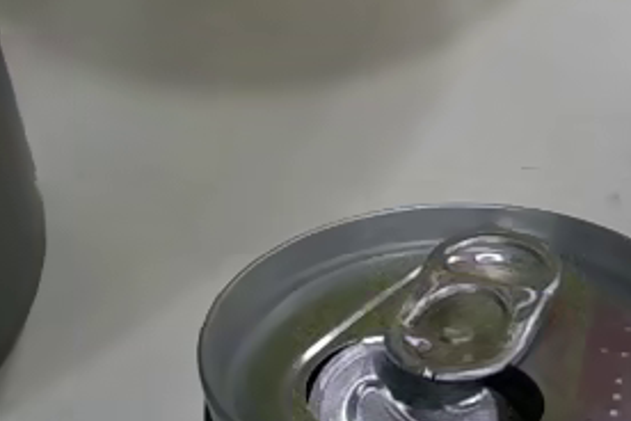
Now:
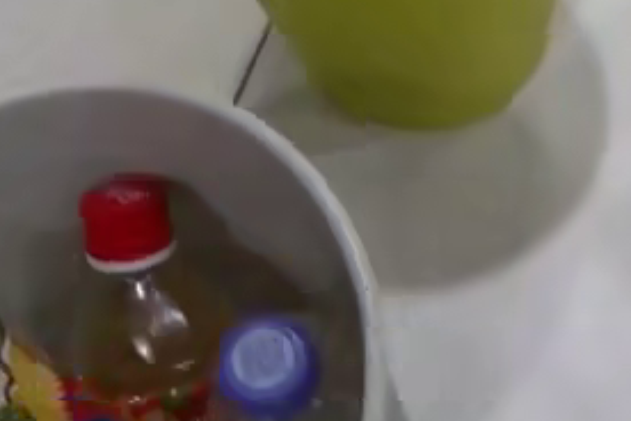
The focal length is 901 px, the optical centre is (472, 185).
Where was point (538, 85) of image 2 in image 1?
out of view
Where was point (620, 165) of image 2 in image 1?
[543, 14]
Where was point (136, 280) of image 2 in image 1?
out of view
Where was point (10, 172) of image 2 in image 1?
out of view
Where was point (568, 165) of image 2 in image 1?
out of view
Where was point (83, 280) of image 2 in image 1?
out of view
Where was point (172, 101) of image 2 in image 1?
out of view
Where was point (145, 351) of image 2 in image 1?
out of view
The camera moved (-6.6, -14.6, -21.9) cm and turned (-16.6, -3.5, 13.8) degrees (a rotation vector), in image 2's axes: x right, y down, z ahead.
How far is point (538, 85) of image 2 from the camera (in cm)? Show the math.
Same point in image 1: out of view, so can't triangulate
Depth by eye ~ 53.5 cm
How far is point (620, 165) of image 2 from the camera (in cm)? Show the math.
Same point in image 1: (543, 14)
Lens distortion: small
Corrected for the turn = (543, 14) rotated by (16.6, 3.5, -13.8) degrees = (528, -301)
Parallax in y = -301 - 165 = -466 px
Pixels from centre = -301 - 185 = -486 px
Depth = (focal length * move down - pixels from centre * move ahead) / parallax = (901 * (-14.6) - (-486) * (-21.9)) / (-466) = (-13154.6 - 10643.4) / (-466) = -23798 / (-466) = 51.1 cm
